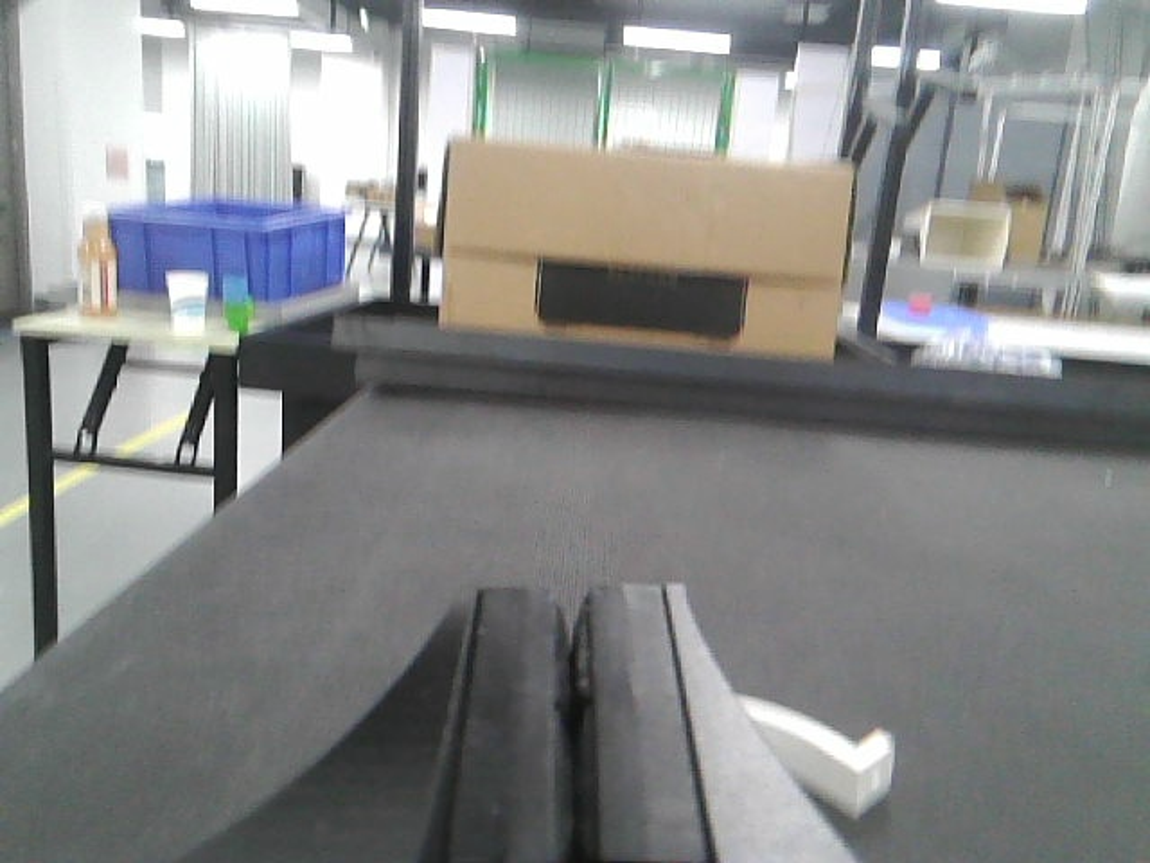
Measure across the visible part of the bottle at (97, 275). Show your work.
True size ≈ 17.1 cm
Edge pixels: (97, 216), (97, 313)
Size in the image = 313 − 216 = 97 px
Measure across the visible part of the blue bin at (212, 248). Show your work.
True size ≈ 45.4 cm
Edge pixels: (113, 242), (343, 257)
Size in the image = √((343 − 113)² + (257 − 242)²) = 230 px
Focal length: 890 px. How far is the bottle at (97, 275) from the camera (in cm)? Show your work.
Depth = focal length × true size / size in the image = 890 × 17.1 / 97 = 156.9 cm
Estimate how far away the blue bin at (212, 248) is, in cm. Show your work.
Depth = focal length × true size / size in the image = 890 × 45.4 / 230 = 175.7 cm
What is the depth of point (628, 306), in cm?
102.6
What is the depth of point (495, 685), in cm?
8.9
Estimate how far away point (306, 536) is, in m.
0.617
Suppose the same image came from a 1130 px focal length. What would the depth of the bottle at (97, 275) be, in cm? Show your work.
Depth = focal length × true size / size in the image = 1130 × 17.1 / 97 = 199.2 cm
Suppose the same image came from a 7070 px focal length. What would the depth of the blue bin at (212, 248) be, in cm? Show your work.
Depth = focal length × true size / size in the image = 7070 × 45.4 / 230 = 1395.6 cm
